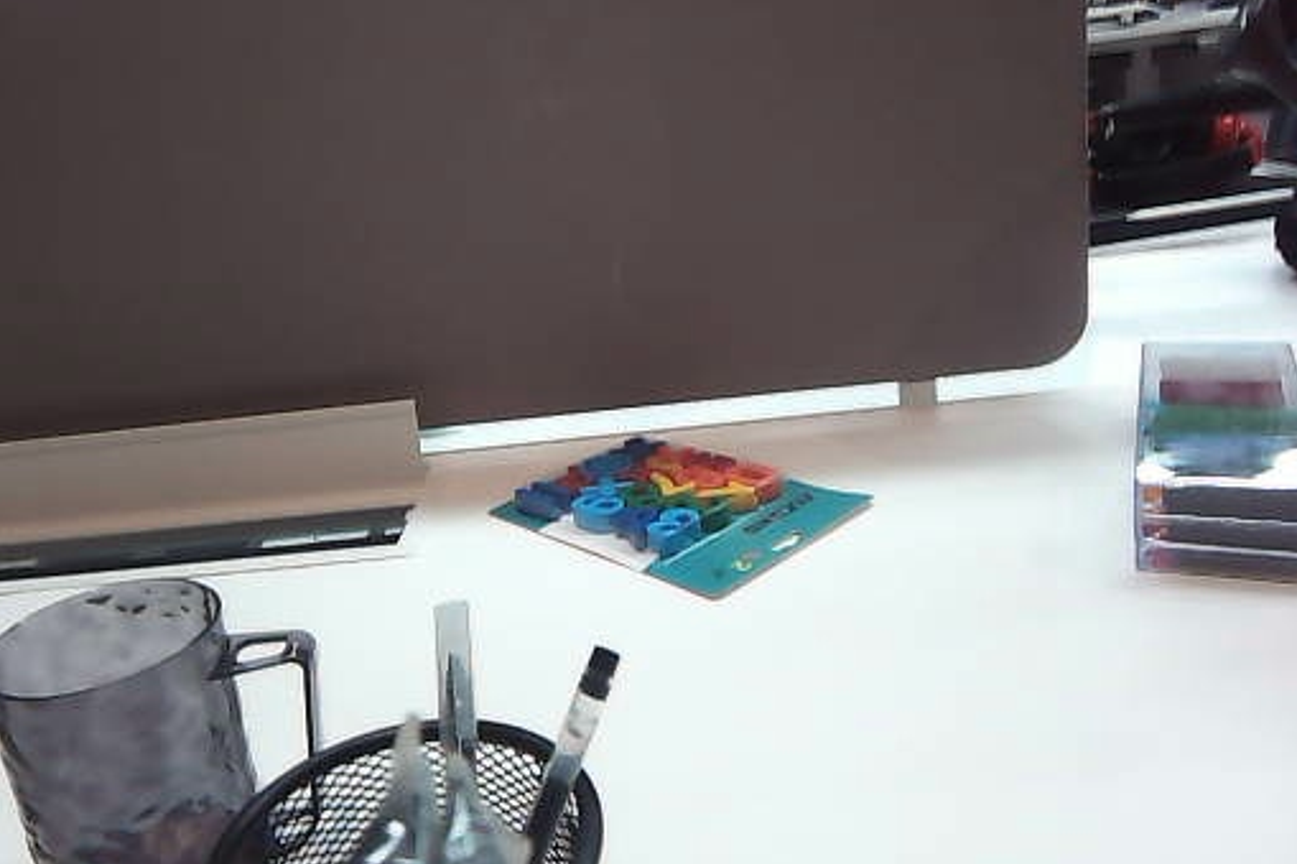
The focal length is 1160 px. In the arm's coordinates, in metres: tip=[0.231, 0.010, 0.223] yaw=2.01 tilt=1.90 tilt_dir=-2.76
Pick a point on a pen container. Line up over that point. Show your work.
Pen container: at (281, 855)
Where the gripper would land: below the image
Error right in the image ≈ -0.076 m
Error up in the image ≈ 0.167 m
Image right, in the arm's axes = (cos(yaw), sin(yaw)) = (cos(2.01), sin(2.01)) = (-0.425, 0.905)
Image up, in the arm's axes = (-sin(yaw), cos(yaw)) = (-0.905, -0.425)
Move = error right × image right + error up × image up = -0.076 × (-0.425, 0.905) + 0.167 × (-0.905, -0.425) = (-0.119, -0.140) m
Goal = tip + move = (0.231, 0.010) + (-0.119, -0.140) = (0.112, -0.130) m
Distance to move = √((-0.119)² + (-0.140)²) = 0.184 m
Lined up to begin with (within 0.02 m)? 0.184 ≥ 0.02, so no
